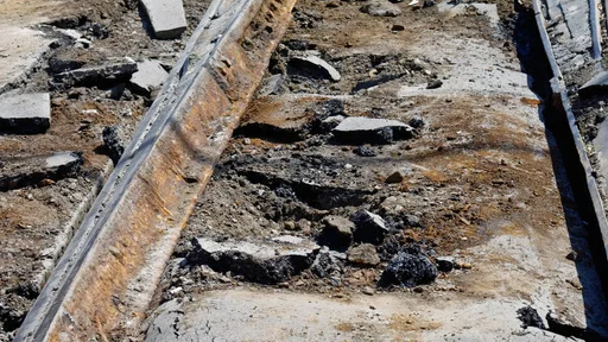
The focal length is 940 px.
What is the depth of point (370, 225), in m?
4.18
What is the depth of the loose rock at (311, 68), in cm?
614.8
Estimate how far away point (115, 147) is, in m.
5.19
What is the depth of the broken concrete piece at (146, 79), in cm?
591.8
